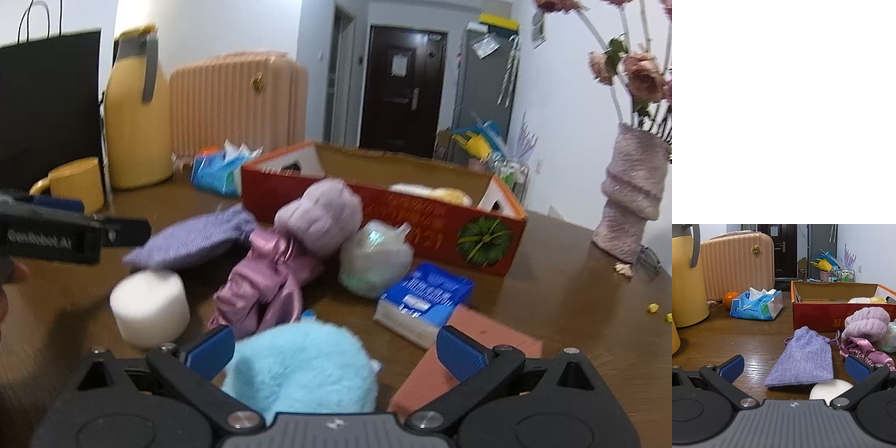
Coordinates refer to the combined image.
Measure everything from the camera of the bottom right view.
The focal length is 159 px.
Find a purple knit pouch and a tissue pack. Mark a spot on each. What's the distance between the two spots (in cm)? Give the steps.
Purple knit pouch: pixel (804, 360), depth ≈ 20.4 cm
Tissue pack: pixel (757, 307), depth ≈ 40.2 cm
Offset in the image plane ≈ 13.7 cm
Depth offset = 40.2 - 20.4 = 19.8 cm
Straight-line distance = √(offset in the image plane² + depth offset²) = √(13.7² + 19.8²) = 24.1 cm
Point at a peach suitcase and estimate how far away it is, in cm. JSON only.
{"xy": [736, 266], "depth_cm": 48.4}
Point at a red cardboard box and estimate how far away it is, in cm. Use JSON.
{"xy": [813, 313], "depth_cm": 32.9}
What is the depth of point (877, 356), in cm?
19.3
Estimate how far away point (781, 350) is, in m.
0.29
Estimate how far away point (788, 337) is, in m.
0.34
